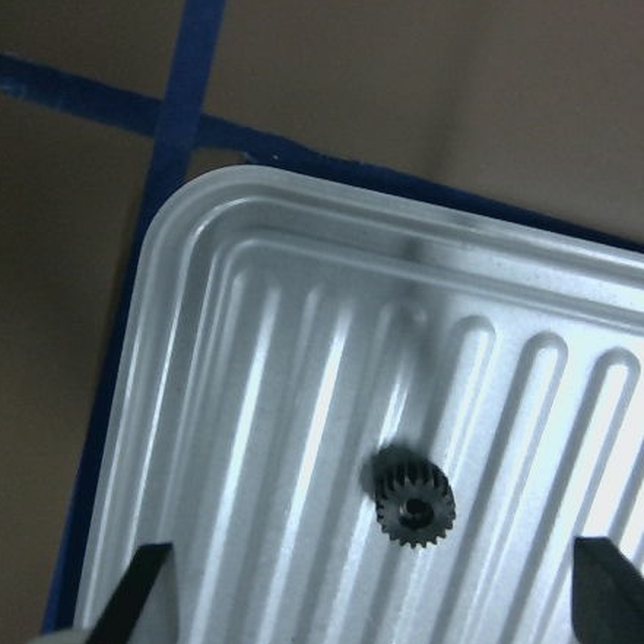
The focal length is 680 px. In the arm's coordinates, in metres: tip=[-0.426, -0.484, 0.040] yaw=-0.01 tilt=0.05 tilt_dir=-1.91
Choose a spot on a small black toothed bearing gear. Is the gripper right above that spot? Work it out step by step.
Small black toothed bearing gear: at (415, 507)
Spot straight below the gripper: (363, 498)
Offset right in the image ≈ 0.014 m
Offset up in the image ≈ 0.000 m
Image right, in the arm's axes = (cos(yaw), sin(yaw)) = (cos(-0.01), sin(-0.01)) = (1.000, -0.010)
Image up, in the arm's axes = (-sin(yaw), cos(yaw)) = (0.010, 1.000)
Move = offset right · image right + offset up · image up = 0.014 · (1.000, -0.010) + 0.000 · (0.010, 1.000) = (0.014, 0.000) m
New position = tip + move = (-0.426, -0.484) + (0.014, 0.000) = (-0.412, -0.484) m
Distance to move = √(0.014² + 0.000²) = 0.014 m
Lined up (within 0.02 m)? 0.014 < 0.02, so yes
